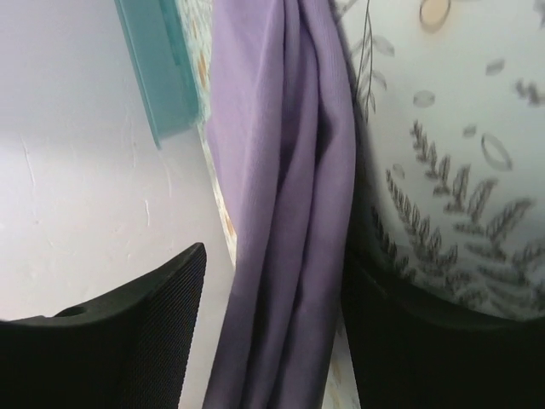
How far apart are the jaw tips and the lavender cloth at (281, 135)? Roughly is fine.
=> That's about 5 centimeters.
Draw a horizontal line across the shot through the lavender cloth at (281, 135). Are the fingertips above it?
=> No.
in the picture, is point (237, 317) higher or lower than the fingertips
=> In the picture, point (237, 317) appears lower than the fingertips.
